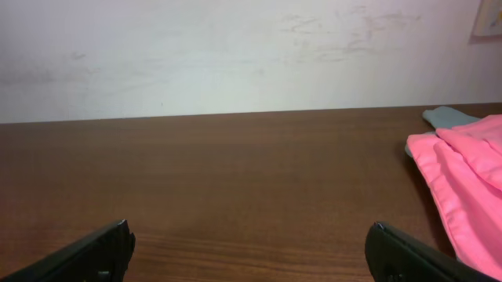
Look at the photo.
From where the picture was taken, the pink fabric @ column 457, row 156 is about 12.8 in away.
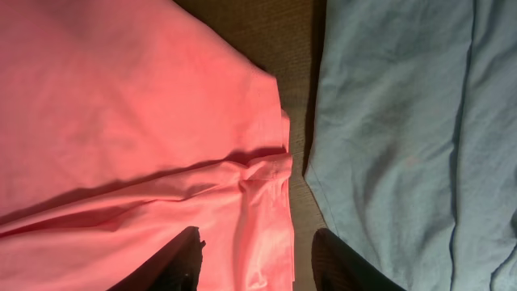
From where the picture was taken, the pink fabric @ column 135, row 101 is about 8.0 in away.
